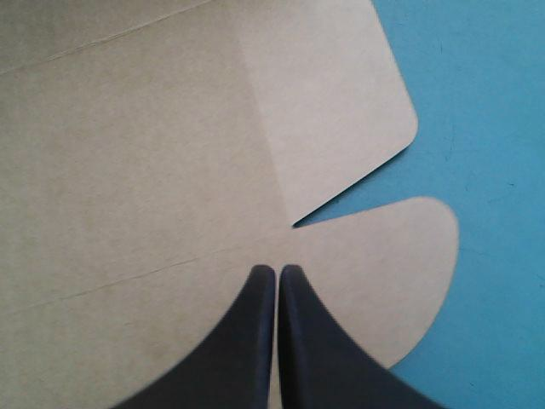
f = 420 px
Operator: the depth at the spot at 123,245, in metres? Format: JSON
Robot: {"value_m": 0.278}
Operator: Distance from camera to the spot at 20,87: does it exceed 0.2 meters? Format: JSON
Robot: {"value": true}
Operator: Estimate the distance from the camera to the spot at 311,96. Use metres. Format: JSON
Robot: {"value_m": 0.297}
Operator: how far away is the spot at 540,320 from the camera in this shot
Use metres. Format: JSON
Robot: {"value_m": 0.251}
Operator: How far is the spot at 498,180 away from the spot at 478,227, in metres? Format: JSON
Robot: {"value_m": 0.035}
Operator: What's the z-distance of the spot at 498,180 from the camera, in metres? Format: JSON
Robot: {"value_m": 0.275}
